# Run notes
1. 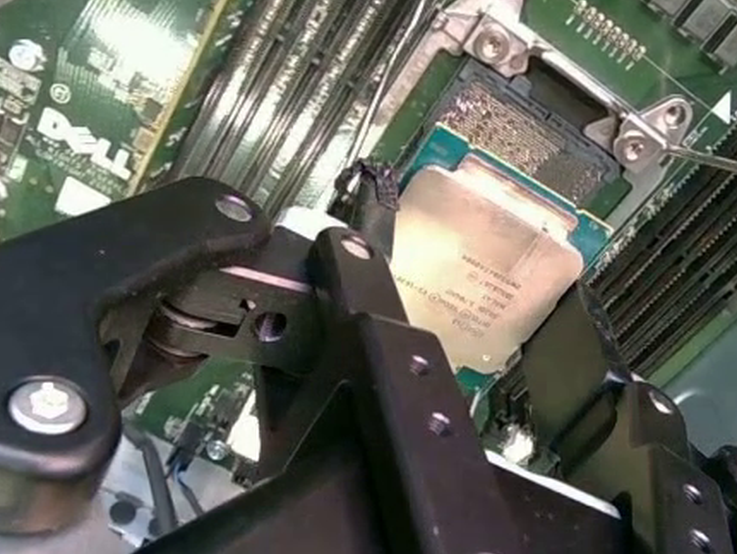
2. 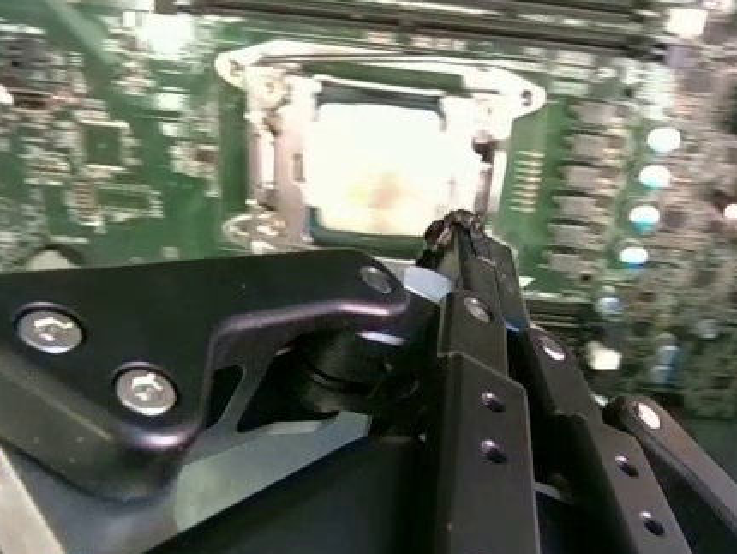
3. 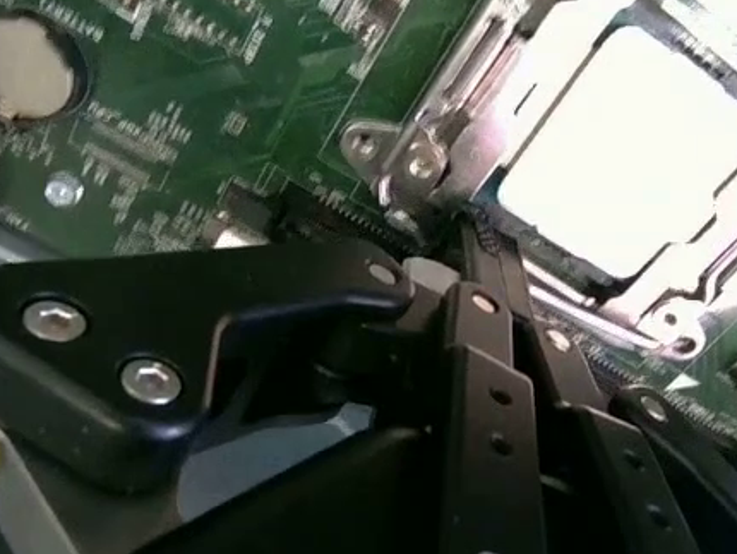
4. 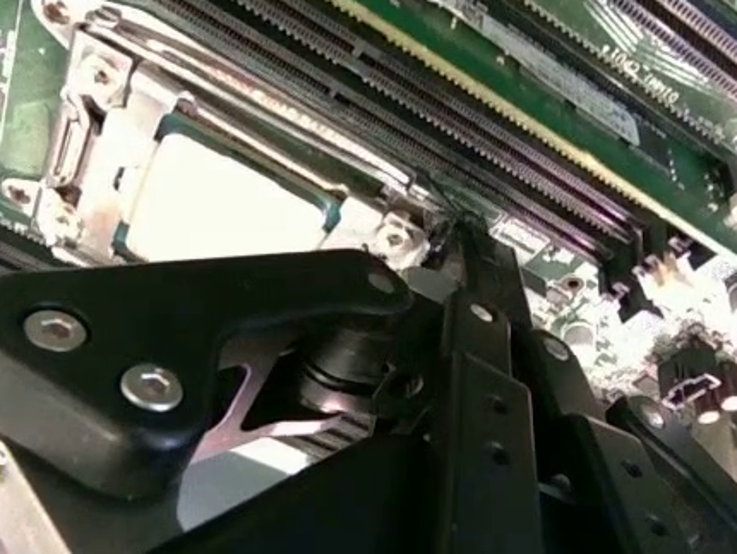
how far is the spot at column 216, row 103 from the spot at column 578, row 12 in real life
0.074 m.
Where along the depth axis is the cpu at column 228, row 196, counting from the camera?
0.156 m.
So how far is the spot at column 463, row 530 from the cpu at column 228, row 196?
0.106 m.
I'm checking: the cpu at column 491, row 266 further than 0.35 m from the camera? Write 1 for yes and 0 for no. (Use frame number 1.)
0
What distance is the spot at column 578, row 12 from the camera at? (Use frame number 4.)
0.120 m.
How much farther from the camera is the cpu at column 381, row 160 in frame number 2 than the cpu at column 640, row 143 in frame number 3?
0.088 m.
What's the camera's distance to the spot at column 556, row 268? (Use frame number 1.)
0.149 m.
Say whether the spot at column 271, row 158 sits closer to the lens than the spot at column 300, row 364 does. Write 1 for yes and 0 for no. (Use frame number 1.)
0
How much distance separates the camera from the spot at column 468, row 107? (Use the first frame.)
0.178 m.
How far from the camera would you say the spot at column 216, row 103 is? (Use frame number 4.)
0.144 m.
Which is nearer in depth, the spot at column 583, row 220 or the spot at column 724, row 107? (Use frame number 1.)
The spot at column 583, row 220.
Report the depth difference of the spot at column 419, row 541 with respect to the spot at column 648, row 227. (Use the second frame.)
-0.162 m.
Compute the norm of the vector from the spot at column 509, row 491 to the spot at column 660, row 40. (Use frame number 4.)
0.080 m.
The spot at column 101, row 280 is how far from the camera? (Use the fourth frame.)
0.089 m.
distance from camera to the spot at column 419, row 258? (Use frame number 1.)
0.149 m.
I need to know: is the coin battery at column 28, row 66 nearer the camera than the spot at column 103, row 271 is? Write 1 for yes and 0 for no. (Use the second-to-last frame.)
0
